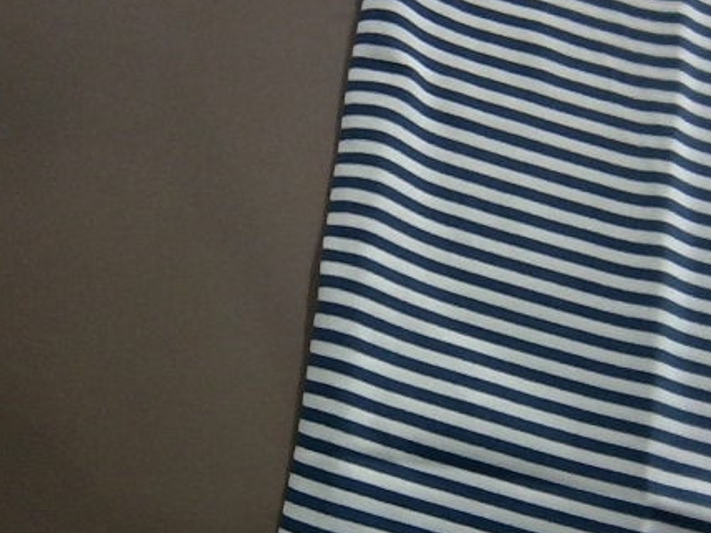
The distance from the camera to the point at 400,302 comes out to 19.0 cm.
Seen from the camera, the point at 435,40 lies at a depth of 20.6 cm.
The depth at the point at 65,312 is 17.8 cm.
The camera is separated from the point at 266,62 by 19.9 cm.
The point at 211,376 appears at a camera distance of 18.0 cm.
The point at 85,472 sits 17.1 cm from the camera.
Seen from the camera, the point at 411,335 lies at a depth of 18.9 cm.
